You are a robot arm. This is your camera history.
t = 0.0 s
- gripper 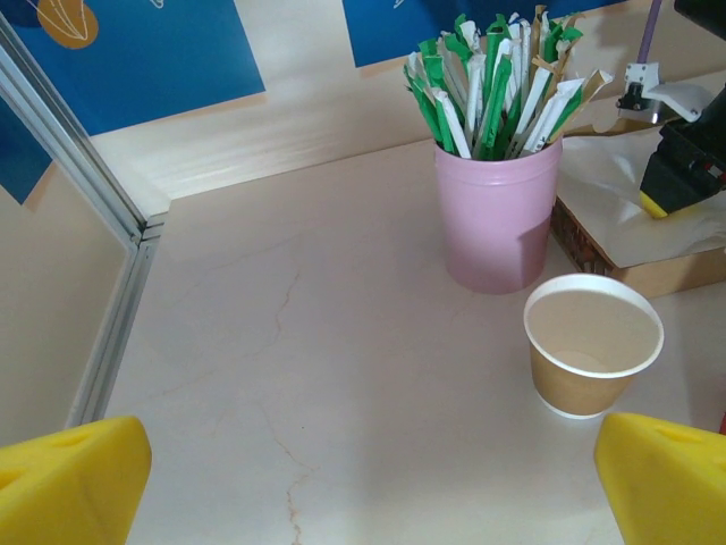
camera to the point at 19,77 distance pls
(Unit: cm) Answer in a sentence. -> Relative to the camera, the point at 19,77 sits at a depth of 52.1 cm.
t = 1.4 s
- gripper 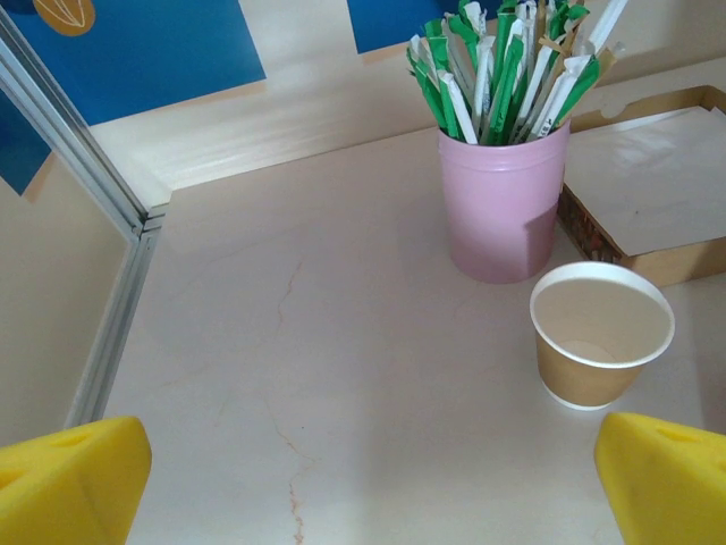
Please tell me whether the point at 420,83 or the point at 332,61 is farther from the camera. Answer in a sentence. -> Of the point at 420,83 and the point at 332,61, the one with the larger depth is the point at 332,61.
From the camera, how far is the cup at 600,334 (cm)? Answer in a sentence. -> The z-distance from the camera to the cup at 600,334 is 36.7 cm.
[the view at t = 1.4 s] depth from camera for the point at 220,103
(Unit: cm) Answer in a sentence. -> The z-distance from the camera to the point at 220,103 is 60.3 cm.
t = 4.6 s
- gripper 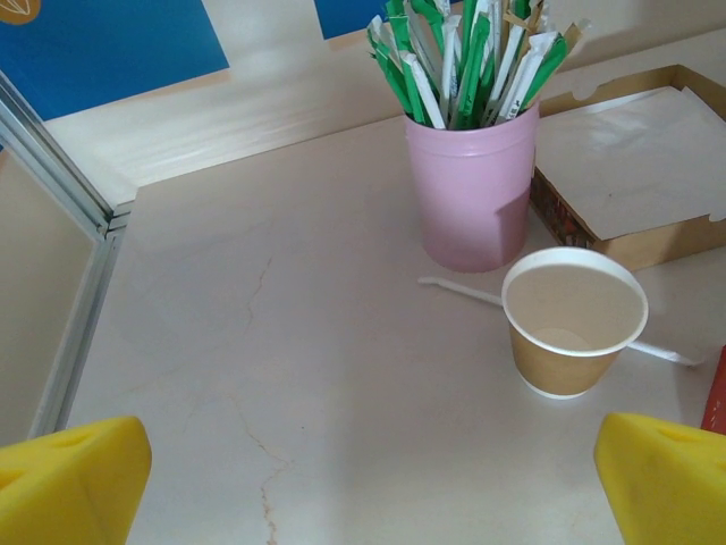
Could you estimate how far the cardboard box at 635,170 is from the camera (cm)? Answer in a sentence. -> In camera coordinates, the cardboard box at 635,170 has a depth of 43.6 cm.
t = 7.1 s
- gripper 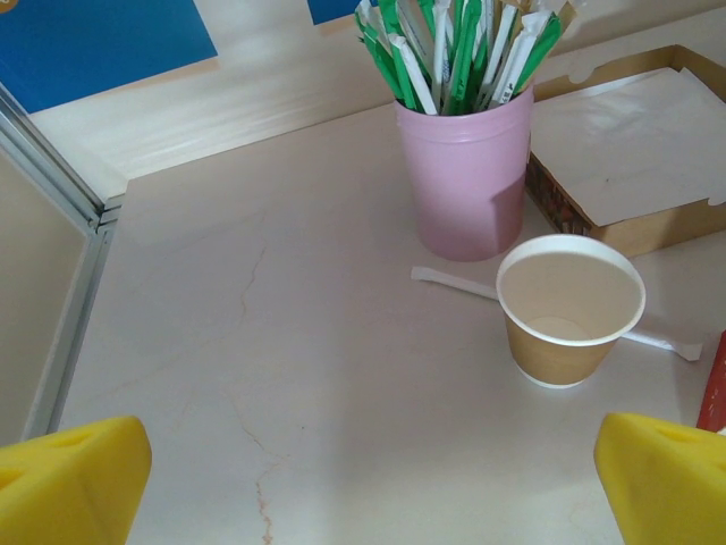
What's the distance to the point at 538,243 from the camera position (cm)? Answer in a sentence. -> From where the picture was taken, the point at 538,243 is about 31.1 cm away.
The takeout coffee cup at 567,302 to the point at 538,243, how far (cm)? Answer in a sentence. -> The point at 538,243 lies at a distance from the takeout coffee cup at 567,302 of about 7.0 cm.
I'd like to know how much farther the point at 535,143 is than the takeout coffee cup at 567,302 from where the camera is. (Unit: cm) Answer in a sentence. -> The range offset of the point at 535,143 beyond the takeout coffee cup at 567,302 is 11.2 cm.
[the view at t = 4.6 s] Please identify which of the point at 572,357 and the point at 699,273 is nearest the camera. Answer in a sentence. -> Of the point at 572,357 and the point at 699,273, the lower depth value goes to the point at 572,357.
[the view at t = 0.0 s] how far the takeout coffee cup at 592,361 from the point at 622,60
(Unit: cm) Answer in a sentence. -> The straight-line distance between the takeout coffee cup at 592,361 and the point at 622,60 is 48.1 cm.
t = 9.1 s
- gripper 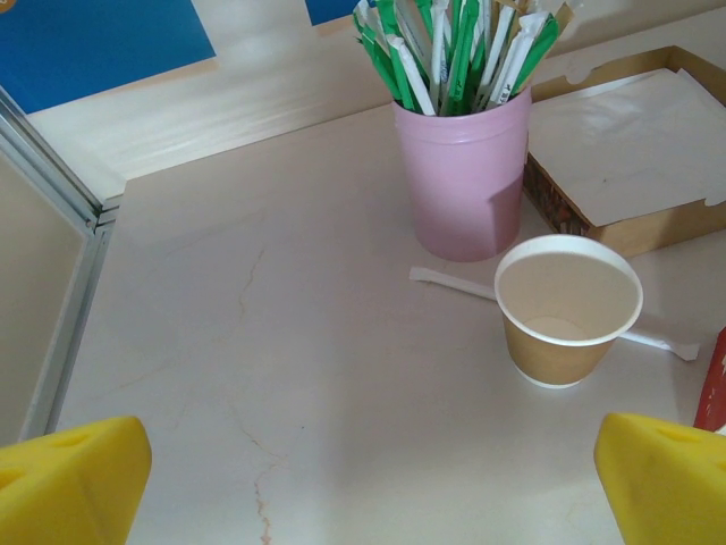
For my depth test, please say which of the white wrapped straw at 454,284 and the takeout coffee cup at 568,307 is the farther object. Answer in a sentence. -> Given the white wrapped straw at 454,284 and the takeout coffee cup at 568,307, the farther one from the lens is the white wrapped straw.
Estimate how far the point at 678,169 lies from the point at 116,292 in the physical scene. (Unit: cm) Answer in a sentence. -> The direct distance between the point at 116,292 and the point at 678,169 works out to 59.3 cm.
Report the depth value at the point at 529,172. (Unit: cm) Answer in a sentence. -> The distance between the camera and the point at 529,172 comes out to 44.1 cm.
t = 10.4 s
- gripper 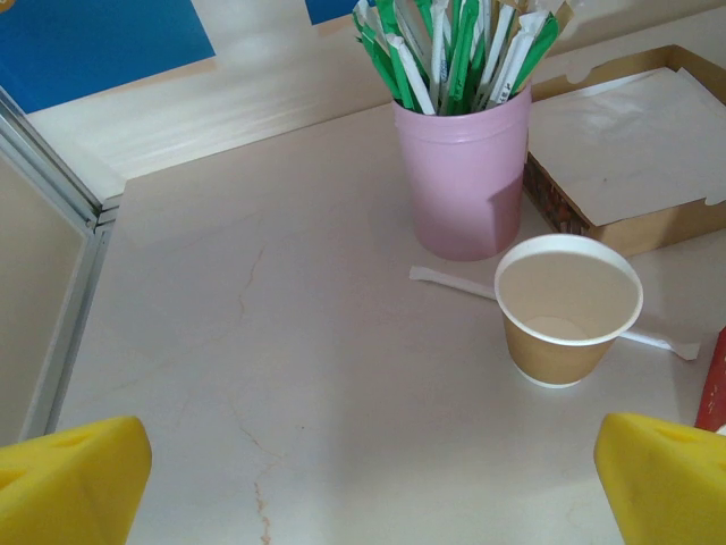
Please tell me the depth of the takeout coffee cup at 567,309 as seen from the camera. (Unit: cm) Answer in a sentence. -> The distance from the camera to the takeout coffee cup at 567,309 is 35.5 cm.
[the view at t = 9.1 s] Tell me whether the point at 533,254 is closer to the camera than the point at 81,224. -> Yes.
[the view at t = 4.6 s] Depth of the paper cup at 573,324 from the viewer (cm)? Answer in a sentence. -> Along the camera's viewing axis, the paper cup at 573,324 is 36.4 cm out.
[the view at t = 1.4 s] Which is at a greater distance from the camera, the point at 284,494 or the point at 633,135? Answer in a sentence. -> From the camera's viewpoint, the farther of the point at 284,494 and the point at 633,135 is the point at 633,135.
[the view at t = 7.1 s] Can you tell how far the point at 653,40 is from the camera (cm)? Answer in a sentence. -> From the lens, the point at 653,40 is about 58.8 cm away.
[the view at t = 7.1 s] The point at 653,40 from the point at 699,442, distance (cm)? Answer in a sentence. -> Between the point at 653,40 and the point at 699,442, the distance is 69.6 cm.
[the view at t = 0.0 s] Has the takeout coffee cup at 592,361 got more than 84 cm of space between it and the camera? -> No.
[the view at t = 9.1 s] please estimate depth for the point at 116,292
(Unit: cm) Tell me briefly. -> The camera depth at the point at 116,292 is 50.6 cm.
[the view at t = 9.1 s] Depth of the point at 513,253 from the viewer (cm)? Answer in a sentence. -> The point at 513,253 has a depth from the camera of 31.1 cm.
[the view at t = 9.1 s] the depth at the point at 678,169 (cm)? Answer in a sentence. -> The distance from the camera to the point at 678,169 is 40.6 cm.
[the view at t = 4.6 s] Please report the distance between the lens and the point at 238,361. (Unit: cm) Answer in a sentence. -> The z-distance from the camera to the point at 238,361 is 42.2 cm.
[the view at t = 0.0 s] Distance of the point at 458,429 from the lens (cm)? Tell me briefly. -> The depth of the point at 458,429 is 36.6 cm.
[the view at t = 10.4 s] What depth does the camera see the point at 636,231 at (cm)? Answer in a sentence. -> Relative to the camera, the point at 636,231 sits at a depth of 36.6 cm.
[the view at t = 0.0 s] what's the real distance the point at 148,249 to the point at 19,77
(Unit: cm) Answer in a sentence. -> The actual distance between the point at 148,249 and the point at 19,77 is close to 25.4 cm.
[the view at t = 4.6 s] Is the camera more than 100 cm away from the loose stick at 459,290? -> No.
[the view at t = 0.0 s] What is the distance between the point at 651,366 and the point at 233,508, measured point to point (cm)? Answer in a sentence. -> A string stretched from the point at 651,366 to the point at 233,508 would measure 36.6 cm.
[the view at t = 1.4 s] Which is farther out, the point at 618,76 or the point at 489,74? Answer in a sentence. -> Between the point at 618,76 and the point at 489,74, the object deeper in the scene is the point at 618,76.
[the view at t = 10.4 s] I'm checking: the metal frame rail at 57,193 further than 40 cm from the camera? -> Yes.
